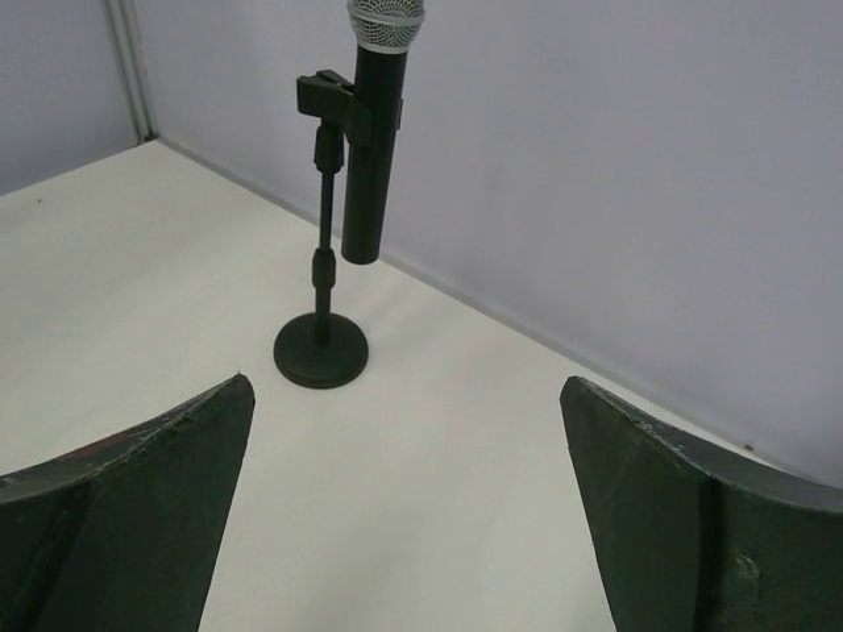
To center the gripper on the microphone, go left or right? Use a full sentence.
The side of the gripper that the microphone is on is the left.

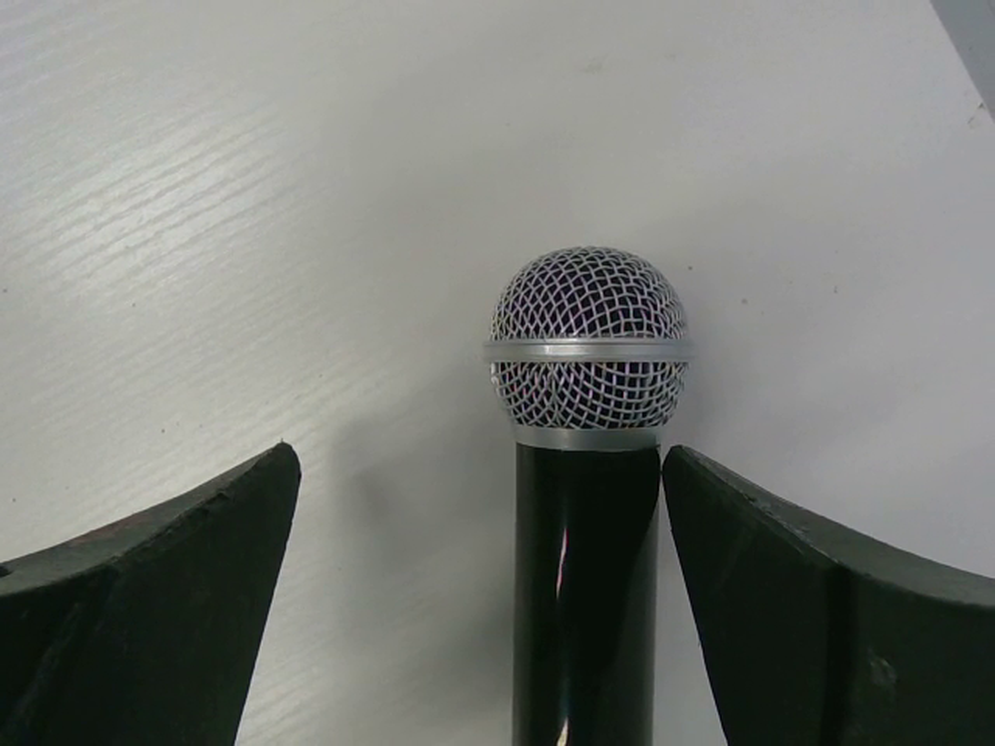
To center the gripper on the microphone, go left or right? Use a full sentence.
The side of the gripper that the microphone is on is the right.

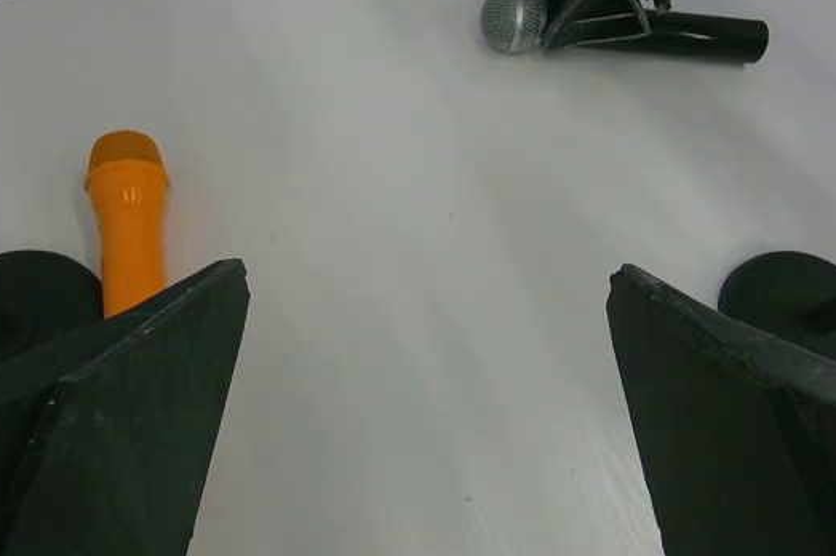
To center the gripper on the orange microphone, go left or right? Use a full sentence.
The side of the gripper that the orange microphone is on is the left.

